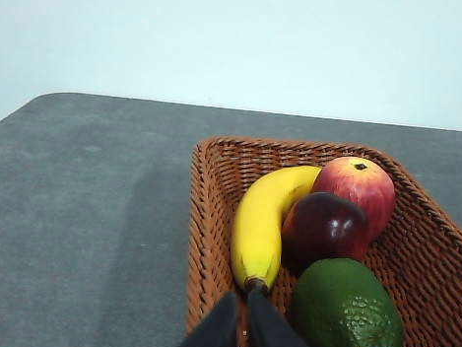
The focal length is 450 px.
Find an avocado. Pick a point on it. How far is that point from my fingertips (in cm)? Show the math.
Where the fingertips would meet: at (246, 304), depth ≈ 12.3 cm
Avocado: at (344, 313), depth ≈ 24.0 cm
Ahead = object depth - fingertip depth = 24.0 - 12.3 = 11.7 cm
Right of the fingertips ≈ 5.3 cm
Down from the fingertips ≈ 3.3 cm
Distance = √(ahead² + right² + down²) = √(11.7² + 5.3² + 3.3²) = 13.3 cm
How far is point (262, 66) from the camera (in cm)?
70.3
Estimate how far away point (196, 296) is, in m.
0.229
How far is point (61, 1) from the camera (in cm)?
64.7
